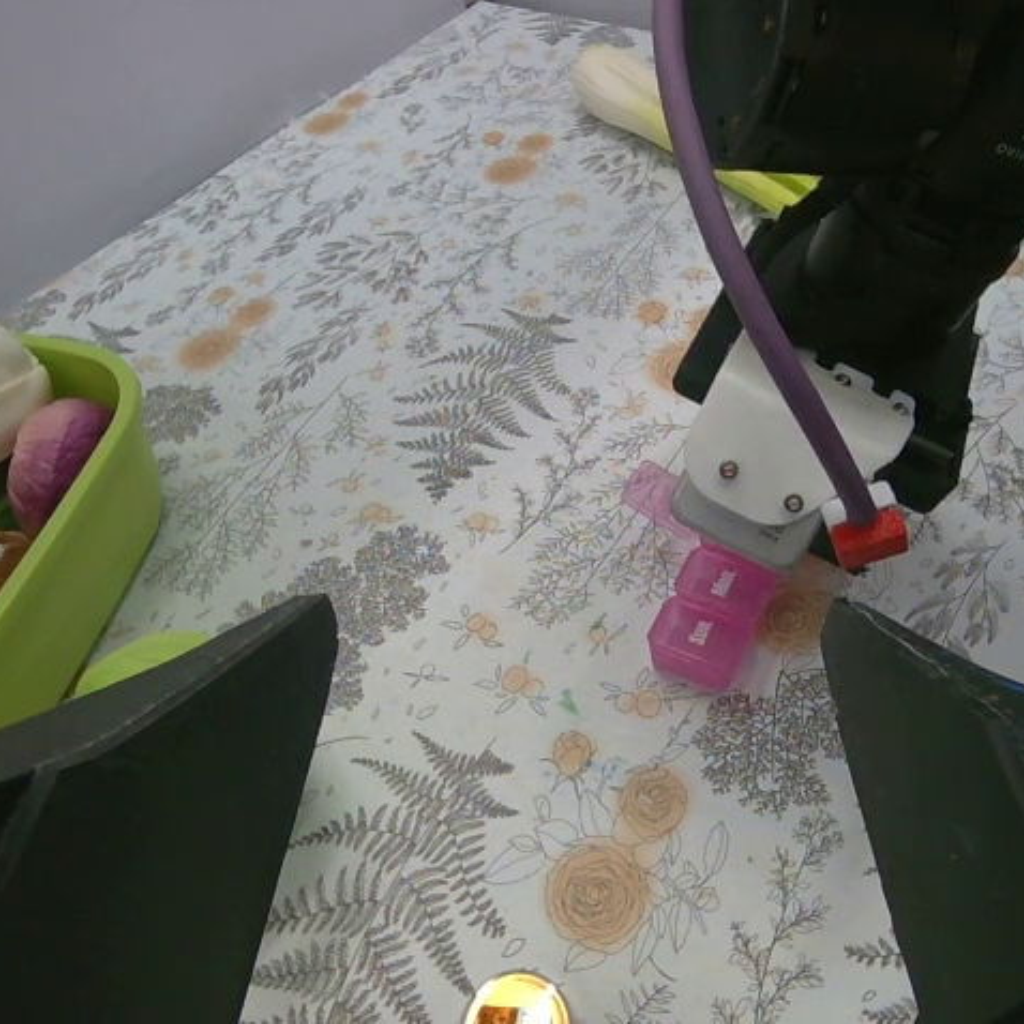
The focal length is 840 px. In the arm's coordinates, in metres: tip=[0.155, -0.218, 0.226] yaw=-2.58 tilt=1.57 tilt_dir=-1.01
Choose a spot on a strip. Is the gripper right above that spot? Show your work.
Strip: at (710, 618)
Spot straight below the gripper: (635, 925)
Offset right in the image: about 0.037 m
Offset up in the image: about 0.115 m
Image right, in the arm's axes = (cos(yaw), sin(yaw)) = (cos(-2.58), sin(-2.58)) = (-0.846, -0.533)
Image up, in the arm's axes = (-sin(yaw), cos(yaw)) = (0.533, -0.846)
Move = offset right * image right + offset up * image up = 0.037 * (-0.846, -0.533) + 0.115 * (0.533, -0.846) = (0.030, -0.117) m
Target = tip + move = (0.155, -0.218) + (0.030, -0.117) = (0.185, -0.335) m
Distance to move = sqrt(0.030^2 + (-0.117)^2) = 0.121 m
Lined up (within 0.02 m)? 0.121 >= 0.02, so no
